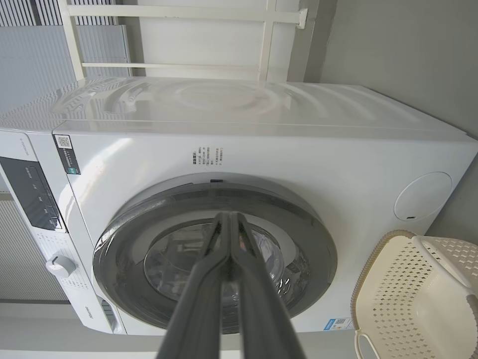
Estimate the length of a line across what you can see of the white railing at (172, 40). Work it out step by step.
True span ≈ 74.3 cm
Edge pixels: (66, 40), (271, 40)
Apparent span = 271 - 66 = 205 px
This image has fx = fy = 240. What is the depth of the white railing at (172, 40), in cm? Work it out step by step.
Distance = focal length × true span / apparent span = 240 × 74.3 / 205 = 87.0 cm
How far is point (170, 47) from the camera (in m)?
0.964
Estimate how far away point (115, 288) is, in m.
0.440
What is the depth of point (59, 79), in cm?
97.2
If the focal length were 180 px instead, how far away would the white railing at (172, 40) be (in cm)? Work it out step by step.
Distance = focal length × true span / apparent span = 180 × 74.3 / 205 = 65.2 cm
